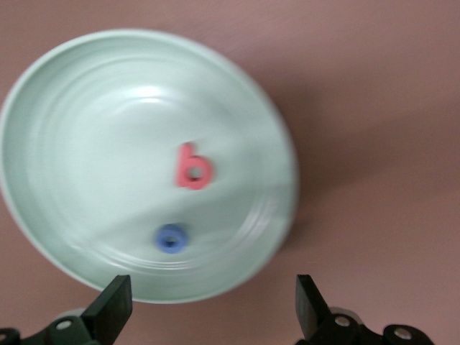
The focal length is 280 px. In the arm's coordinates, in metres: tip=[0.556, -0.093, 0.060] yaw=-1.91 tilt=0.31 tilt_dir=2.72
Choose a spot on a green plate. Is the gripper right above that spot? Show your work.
Green plate: at (149, 169)
Where the gripper would land: (220, 225)
Gap right in the picture ≈ -0.050 m
Gap up in the picture ≈ 0.047 m
Picture right, in the arm's axes = (cos(yaw), sin(yaw)) = (cos(-1.91), sin(-1.91)) = (-0.333, -0.943)
Picture up, in the arm's axes = (-sin(yaw), cos(yaw)) = (0.943, -0.333)
Move = gap right × picture right + gap up × picture up = -0.050 × (-0.333, -0.943) + 0.047 × (0.943, -0.333) = (0.061, 0.031) m
New position = tip + move = (0.556, -0.093) + (0.061, 0.031) = (0.617, -0.062) m
Length of the move = √(0.061² + 0.031²) = 0.068 m
Lined up (within 0.02 m)? 0.068 ≥ 0.02, so no
